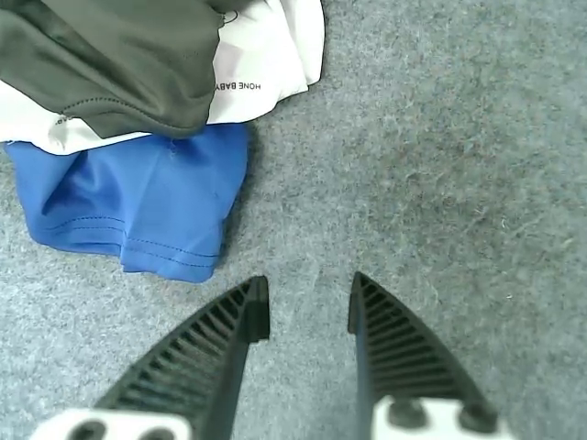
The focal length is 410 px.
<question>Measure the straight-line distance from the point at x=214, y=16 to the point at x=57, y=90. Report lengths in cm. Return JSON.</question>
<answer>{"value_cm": 8.7}</answer>
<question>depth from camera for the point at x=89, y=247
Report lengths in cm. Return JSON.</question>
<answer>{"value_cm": 26.1}</answer>
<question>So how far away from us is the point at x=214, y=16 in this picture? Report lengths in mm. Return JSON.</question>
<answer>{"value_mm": 196}</answer>
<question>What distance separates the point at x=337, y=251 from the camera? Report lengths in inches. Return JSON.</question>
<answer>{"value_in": 10.2}</answer>
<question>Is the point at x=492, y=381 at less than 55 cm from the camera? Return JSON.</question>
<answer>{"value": true}</answer>
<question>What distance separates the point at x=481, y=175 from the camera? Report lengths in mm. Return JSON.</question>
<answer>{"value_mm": 257}</answer>
